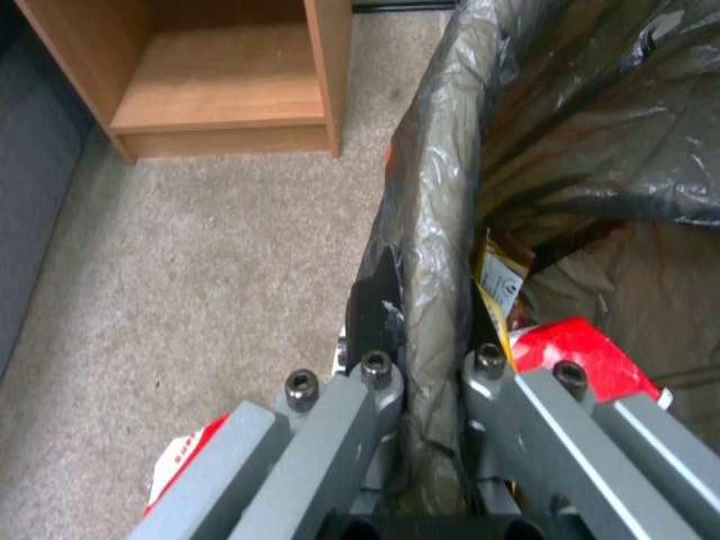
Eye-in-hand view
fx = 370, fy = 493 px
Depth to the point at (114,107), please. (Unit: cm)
63.1 cm

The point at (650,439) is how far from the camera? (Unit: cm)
6.9 cm

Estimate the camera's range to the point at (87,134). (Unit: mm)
712 mm

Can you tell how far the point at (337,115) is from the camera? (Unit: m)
0.609 m

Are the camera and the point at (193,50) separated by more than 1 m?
No

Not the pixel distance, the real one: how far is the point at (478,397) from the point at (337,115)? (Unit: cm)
56.7 cm

